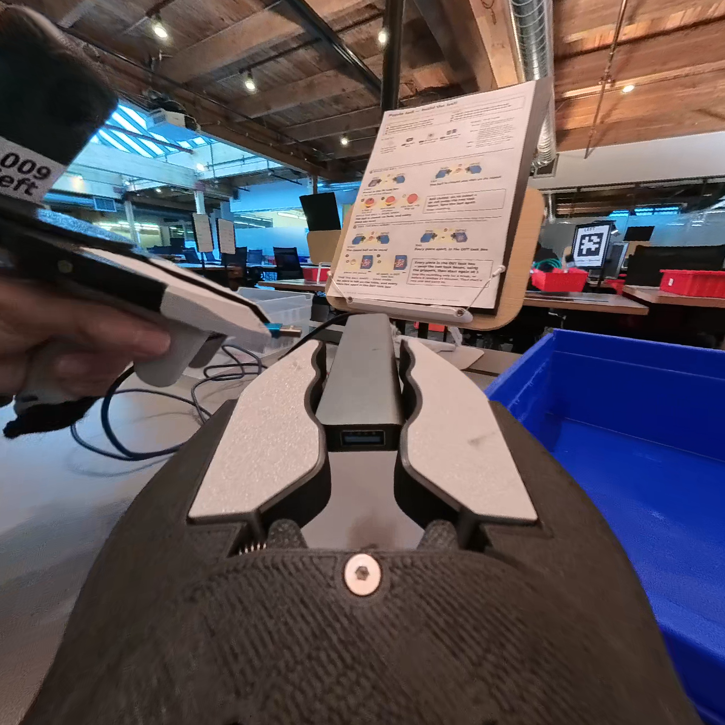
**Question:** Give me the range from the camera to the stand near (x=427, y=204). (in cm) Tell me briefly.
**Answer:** Looking through the camera, the stand near (x=427, y=204) is about 52.5 centimeters away.

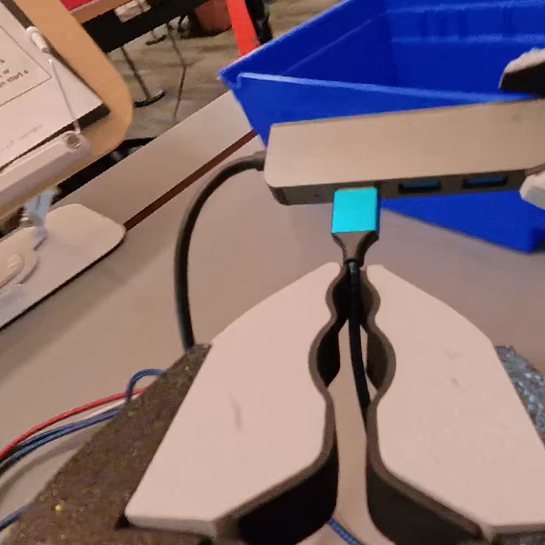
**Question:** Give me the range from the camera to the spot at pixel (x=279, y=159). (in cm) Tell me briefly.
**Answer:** Looking through the camera, the spot at pixel (x=279, y=159) is about 14.5 centimeters away.

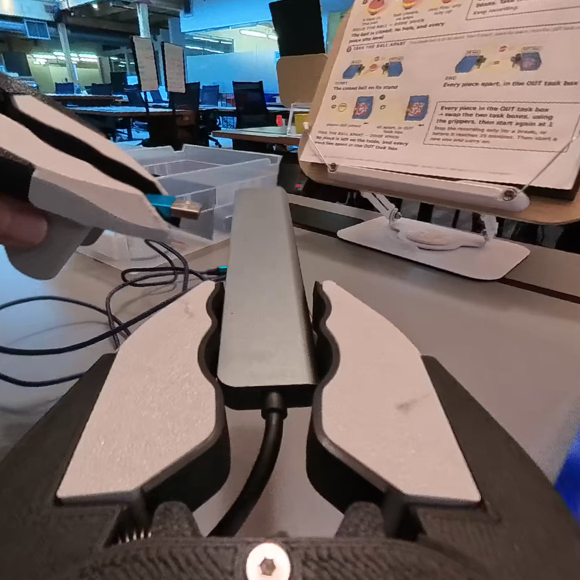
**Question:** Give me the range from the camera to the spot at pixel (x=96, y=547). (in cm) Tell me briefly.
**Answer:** Looking through the camera, the spot at pixel (x=96, y=547) is about 5.2 centimeters away.

